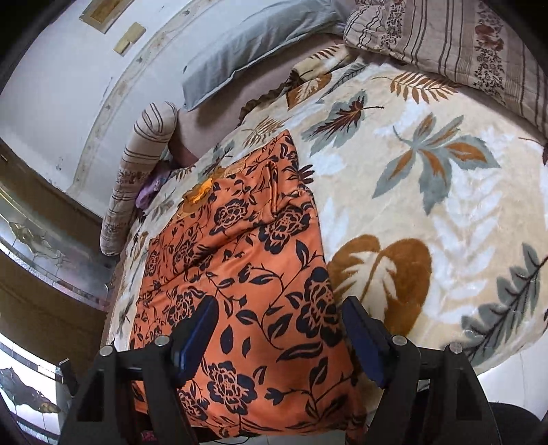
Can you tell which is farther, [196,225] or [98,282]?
[98,282]

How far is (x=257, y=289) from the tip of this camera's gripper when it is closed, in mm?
104

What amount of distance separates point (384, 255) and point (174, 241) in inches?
16.12

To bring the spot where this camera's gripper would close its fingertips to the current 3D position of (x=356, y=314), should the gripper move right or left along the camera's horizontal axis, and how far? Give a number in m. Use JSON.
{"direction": "right", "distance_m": 0.036}

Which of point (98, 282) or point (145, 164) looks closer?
point (145, 164)

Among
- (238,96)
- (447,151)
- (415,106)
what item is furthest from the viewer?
(238,96)

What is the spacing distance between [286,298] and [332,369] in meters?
0.08

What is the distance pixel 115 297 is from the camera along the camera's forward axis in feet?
2.14

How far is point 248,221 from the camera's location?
28.8 centimetres

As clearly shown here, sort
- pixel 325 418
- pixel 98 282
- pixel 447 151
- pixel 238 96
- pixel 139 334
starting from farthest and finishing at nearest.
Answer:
pixel 98 282 → pixel 238 96 → pixel 139 334 → pixel 447 151 → pixel 325 418

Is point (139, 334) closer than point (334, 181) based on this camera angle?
No

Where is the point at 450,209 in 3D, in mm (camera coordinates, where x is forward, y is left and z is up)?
(143, -157, 29)

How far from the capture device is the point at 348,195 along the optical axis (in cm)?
23.0

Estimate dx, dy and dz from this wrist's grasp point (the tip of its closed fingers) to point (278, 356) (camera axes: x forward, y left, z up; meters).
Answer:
(0.047, 0.000, -0.072)

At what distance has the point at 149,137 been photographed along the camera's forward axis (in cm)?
51.9

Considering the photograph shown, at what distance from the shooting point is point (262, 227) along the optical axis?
10.93 inches

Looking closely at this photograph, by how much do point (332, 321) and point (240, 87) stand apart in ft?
2.23

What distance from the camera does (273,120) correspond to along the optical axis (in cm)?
47.8

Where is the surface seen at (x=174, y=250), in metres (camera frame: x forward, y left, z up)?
(0.395, 0.211, -0.019)

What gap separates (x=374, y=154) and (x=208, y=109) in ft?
1.96

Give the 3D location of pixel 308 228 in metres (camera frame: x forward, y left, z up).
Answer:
(0.228, -0.033, 0.013)

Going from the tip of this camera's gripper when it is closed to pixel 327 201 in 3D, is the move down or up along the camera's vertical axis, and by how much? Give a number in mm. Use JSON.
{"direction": "up", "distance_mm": 84}

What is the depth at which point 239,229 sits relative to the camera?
29.5 cm

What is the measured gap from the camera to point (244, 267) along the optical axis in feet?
0.84

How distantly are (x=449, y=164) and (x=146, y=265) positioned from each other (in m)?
0.65

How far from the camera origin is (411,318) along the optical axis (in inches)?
5.21

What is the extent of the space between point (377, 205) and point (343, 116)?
0.21m
